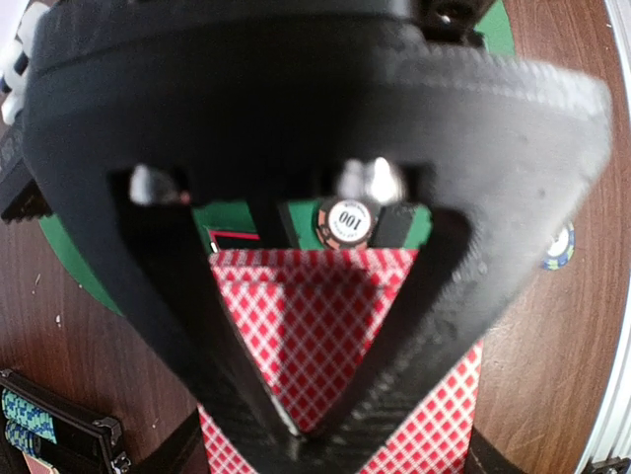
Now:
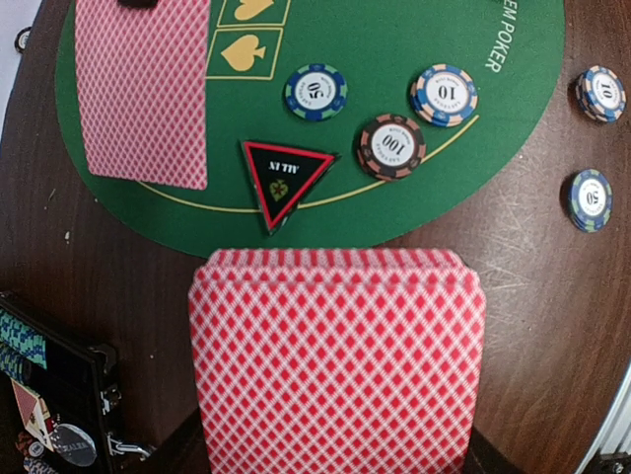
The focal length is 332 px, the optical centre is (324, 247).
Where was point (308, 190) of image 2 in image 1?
hidden
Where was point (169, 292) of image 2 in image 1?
[161, 369]
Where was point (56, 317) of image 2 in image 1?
[58, 393]
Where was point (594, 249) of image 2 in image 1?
[560, 284]
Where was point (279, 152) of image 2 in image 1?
[243, 239]
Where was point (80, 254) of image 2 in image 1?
[73, 336]
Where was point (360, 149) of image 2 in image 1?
[319, 228]
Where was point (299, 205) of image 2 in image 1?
hidden
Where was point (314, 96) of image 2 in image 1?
hidden
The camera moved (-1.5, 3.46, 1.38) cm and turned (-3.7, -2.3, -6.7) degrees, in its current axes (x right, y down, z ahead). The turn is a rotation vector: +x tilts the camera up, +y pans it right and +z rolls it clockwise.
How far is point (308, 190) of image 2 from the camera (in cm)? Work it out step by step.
In image 1: hidden, so can't triangulate
Estimated depth: about 20.6 cm
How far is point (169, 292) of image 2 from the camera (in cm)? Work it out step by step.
In image 1: (161, 369)
Lens distortion: too large to triangulate
Estimated depth: about 23.9 cm
